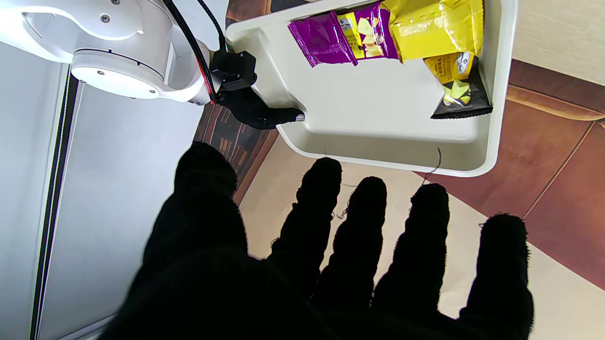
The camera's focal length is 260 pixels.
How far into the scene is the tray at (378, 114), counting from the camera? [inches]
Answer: 14.7 inches
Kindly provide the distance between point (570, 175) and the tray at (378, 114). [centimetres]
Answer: 48.1 centimetres
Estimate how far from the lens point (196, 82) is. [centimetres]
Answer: 30.9 centimetres
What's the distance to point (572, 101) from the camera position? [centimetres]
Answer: 51.6 centimetres
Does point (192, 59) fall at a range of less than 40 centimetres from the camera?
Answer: yep
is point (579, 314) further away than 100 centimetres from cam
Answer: nope
